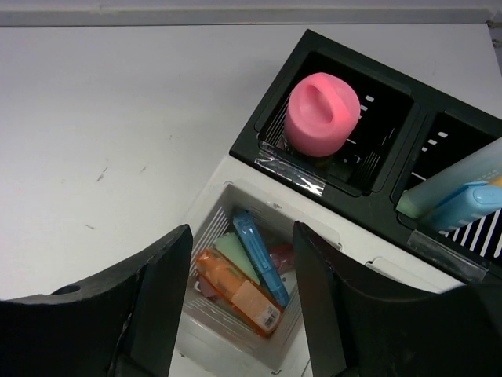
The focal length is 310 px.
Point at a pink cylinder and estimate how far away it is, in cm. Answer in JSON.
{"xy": [323, 111], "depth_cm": 17.0}
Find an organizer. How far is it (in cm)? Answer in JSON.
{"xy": [413, 129], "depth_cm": 19.2}
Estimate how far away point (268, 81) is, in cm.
35.1
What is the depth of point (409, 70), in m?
0.357
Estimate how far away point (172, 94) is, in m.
0.344
